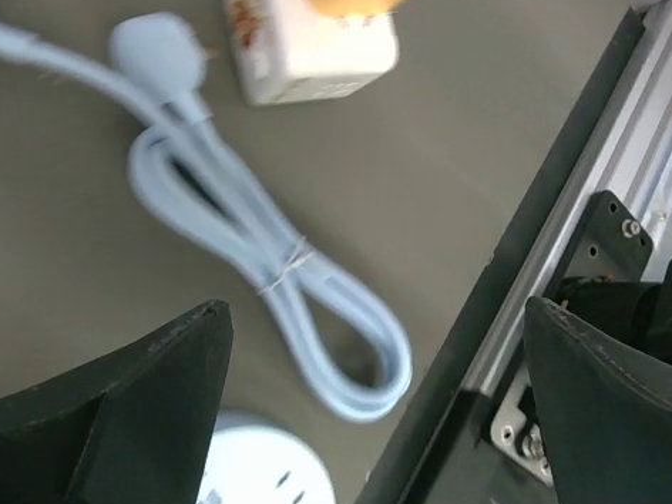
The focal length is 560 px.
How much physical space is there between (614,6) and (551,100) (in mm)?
116

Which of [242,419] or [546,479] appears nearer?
[242,419]

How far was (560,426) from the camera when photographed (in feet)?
0.386

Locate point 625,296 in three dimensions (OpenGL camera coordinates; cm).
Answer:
(16.8, -2.6, -31.1)

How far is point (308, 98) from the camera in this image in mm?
283

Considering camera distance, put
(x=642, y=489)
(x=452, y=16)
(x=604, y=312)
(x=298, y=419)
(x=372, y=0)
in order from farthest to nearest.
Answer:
(x=452, y=16) > (x=604, y=312) > (x=298, y=419) > (x=372, y=0) > (x=642, y=489)

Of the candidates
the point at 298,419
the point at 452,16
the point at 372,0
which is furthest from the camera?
the point at 452,16

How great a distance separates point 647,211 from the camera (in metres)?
0.413

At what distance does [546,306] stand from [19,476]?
4.34 inches

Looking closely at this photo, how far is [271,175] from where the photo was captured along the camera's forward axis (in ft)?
0.932

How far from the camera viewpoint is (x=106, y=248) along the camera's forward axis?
0.812 ft

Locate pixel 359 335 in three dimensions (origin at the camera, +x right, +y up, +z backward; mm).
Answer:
(13, -45, -302)

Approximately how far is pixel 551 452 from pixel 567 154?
317 mm

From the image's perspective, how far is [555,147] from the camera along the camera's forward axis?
0.386 m

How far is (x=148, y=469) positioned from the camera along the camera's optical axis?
103 millimetres

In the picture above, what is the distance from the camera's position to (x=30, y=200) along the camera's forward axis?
0.235 meters

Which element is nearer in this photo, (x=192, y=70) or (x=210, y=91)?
(x=192, y=70)

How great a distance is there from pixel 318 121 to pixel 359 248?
0.072 meters

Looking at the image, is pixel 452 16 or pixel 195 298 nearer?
pixel 195 298

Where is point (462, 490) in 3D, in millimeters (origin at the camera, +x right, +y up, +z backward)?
(75, -141, -326)

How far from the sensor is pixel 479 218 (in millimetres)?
347

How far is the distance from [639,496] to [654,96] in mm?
441

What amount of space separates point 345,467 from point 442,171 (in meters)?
0.178
